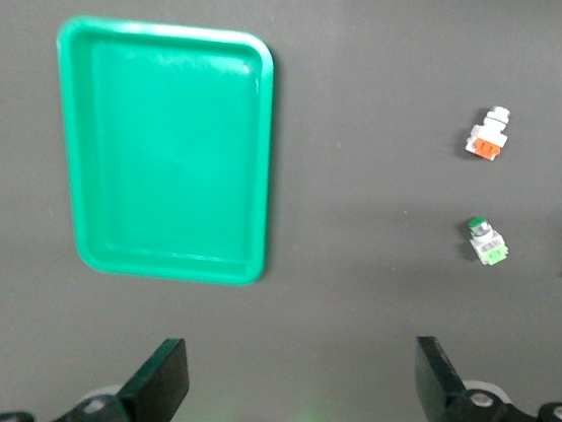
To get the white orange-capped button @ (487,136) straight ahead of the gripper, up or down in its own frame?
In the end effector's frame, the vertical direction toward the white orange-capped button @ (487,136) is up.
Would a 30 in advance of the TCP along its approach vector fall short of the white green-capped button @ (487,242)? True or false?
false
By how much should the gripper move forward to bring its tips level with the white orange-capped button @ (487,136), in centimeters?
Approx. 34.3 cm.
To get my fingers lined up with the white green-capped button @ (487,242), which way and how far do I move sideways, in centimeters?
For the white green-capped button @ (487,242): 22.6 cm to the right.
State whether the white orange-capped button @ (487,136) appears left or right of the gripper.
My answer: right.
